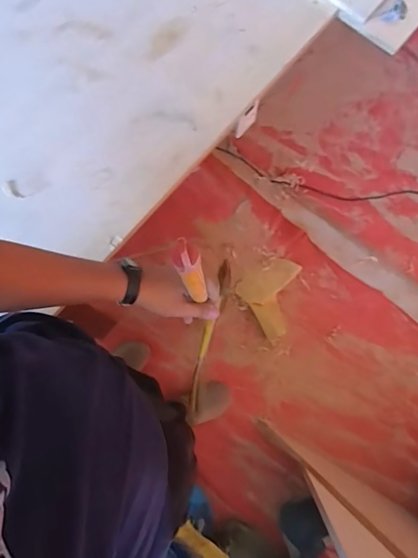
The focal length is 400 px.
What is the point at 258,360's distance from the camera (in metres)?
1.47

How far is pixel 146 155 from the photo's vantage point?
75.9cm

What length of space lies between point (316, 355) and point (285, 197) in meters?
0.63

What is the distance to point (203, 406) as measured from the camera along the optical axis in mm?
1365

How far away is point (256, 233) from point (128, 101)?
862mm

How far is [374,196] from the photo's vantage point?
1582 mm

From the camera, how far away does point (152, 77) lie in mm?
789

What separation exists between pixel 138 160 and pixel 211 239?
0.81 metres

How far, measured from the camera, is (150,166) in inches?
29.66

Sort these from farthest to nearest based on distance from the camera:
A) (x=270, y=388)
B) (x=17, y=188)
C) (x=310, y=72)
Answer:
(x=310, y=72) → (x=270, y=388) → (x=17, y=188)

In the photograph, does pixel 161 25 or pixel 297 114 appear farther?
pixel 297 114

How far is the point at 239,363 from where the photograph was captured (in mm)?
1468

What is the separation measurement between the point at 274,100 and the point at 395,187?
0.60 m

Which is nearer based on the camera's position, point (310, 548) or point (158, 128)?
point (158, 128)

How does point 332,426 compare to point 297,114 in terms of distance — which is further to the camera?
point 297,114

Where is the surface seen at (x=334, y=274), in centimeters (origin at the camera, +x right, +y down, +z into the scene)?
(48.4, -1.6, 152.7)

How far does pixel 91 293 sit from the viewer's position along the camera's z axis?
0.52 m

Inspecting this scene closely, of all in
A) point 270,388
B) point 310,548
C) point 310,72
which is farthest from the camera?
point 310,72

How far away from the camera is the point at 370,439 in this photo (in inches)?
56.65

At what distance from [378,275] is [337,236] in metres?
0.21

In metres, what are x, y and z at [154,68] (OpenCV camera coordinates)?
(-0.109, -0.424, 0.794)

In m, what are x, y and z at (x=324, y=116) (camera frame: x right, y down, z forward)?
(0.482, -0.680, 1.651)

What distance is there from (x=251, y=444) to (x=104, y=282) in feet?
3.71
